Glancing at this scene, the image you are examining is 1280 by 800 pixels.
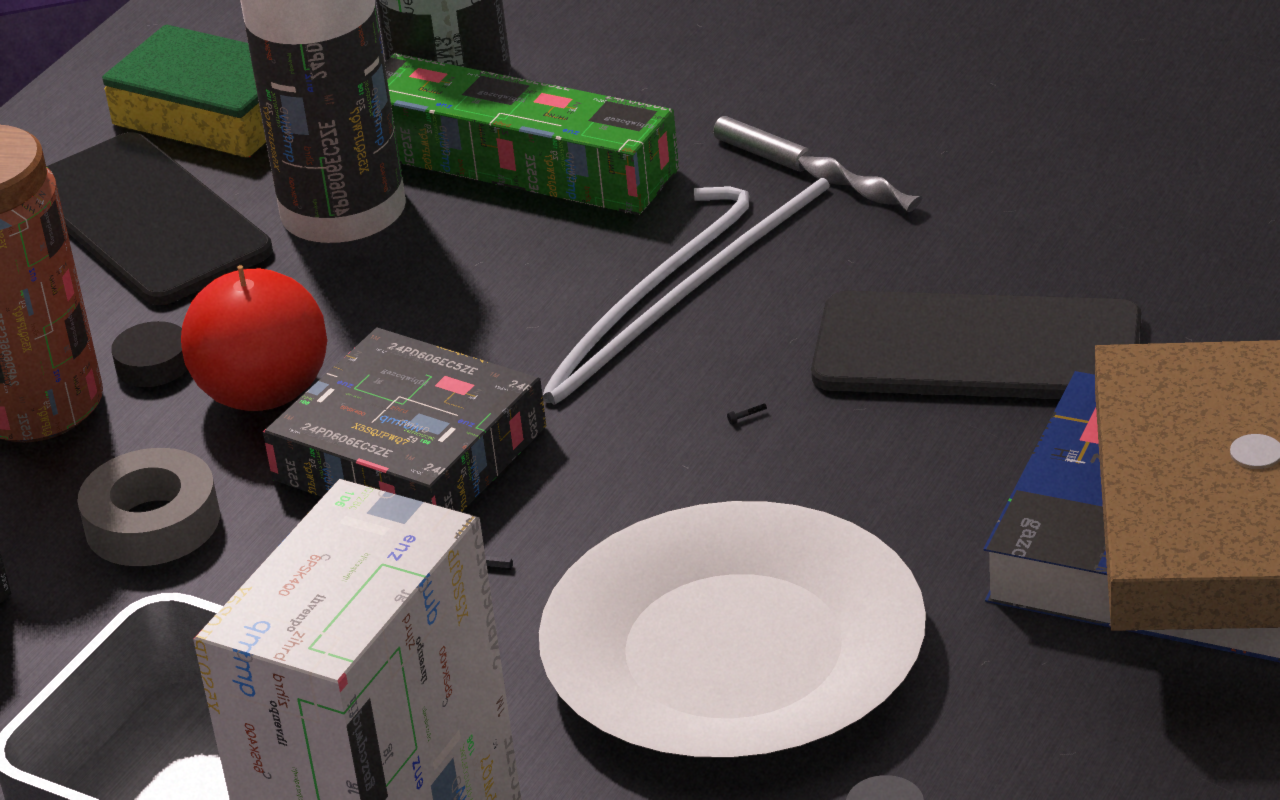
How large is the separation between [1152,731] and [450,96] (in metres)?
0.552

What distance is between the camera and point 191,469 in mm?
1458

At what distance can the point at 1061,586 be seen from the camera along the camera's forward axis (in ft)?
4.425

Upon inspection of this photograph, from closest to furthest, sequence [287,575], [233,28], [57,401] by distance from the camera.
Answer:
[287,575] → [57,401] → [233,28]

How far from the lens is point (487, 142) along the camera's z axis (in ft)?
5.392

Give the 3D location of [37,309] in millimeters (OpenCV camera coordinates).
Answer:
(-273, -41, 1471)

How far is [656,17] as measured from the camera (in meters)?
1.779

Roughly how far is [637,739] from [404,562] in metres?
0.184

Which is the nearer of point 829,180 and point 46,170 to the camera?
point 46,170

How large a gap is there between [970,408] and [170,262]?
41.3cm

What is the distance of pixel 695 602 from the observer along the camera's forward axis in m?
1.379

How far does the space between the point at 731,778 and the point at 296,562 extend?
0.759ft

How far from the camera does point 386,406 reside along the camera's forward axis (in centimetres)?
146.6

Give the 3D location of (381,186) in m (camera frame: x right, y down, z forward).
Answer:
(-0.129, -0.107, 1.622)

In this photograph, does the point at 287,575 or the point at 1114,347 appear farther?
the point at 1114,347

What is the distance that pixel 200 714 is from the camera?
1350mm

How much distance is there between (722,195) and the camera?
1.626m
